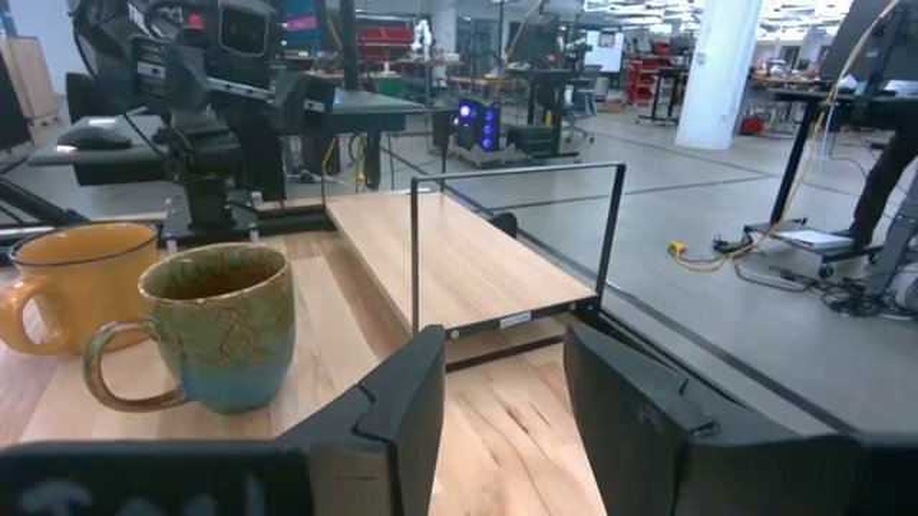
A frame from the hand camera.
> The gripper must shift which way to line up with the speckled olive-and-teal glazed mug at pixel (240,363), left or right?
Left.
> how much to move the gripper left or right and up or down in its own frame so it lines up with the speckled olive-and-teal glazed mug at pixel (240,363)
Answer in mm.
168 millimetres left; 129 millimetres down.
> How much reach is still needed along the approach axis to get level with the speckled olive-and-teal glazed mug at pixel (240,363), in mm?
188 millimetres.
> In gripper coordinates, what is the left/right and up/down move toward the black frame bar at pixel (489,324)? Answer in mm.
16 millimetres right; 151 millimetres down.
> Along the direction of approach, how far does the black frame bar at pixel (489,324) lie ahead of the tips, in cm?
28.6 centimetres.
